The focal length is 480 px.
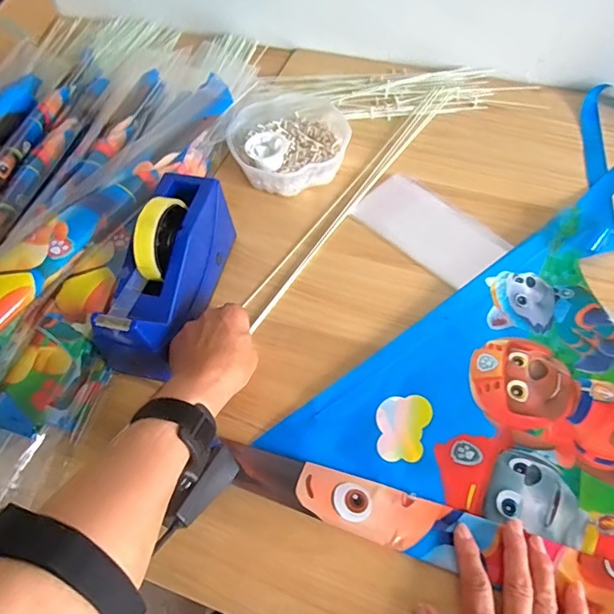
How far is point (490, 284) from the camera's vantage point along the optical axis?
1.715 ft

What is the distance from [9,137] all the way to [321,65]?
0.483 metres

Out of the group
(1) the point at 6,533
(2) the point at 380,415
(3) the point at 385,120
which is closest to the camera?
(1) the point at 6,533

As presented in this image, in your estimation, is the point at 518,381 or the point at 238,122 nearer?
the point at 518,381

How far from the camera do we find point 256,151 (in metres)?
0.608

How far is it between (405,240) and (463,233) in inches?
2.74

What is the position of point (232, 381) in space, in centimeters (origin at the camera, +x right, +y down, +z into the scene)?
(-6.3, 6.3, 40.5)

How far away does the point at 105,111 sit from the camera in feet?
2.143

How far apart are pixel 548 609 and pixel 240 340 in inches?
12.43

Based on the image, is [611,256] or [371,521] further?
[611,256]

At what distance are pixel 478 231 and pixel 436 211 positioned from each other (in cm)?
5.7

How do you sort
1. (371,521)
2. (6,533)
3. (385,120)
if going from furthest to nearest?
(385,120)
(371,521)
(6,533)

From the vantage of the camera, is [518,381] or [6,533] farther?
[518,381]

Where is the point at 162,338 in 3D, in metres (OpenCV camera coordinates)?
(-0.133, 0.029, 0.441)

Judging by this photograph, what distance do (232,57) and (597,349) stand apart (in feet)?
2.231

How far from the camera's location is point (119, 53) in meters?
0.825

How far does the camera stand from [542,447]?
43.5 cm

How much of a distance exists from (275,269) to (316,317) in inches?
3.26

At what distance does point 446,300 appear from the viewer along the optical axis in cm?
51.9

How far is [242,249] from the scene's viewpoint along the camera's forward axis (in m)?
0.570

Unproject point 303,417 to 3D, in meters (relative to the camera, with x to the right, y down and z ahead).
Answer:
(-0.003, 0.105, 0.459)

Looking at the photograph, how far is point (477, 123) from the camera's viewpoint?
0.685 meters

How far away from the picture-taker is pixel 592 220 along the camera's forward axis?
0.564 meters
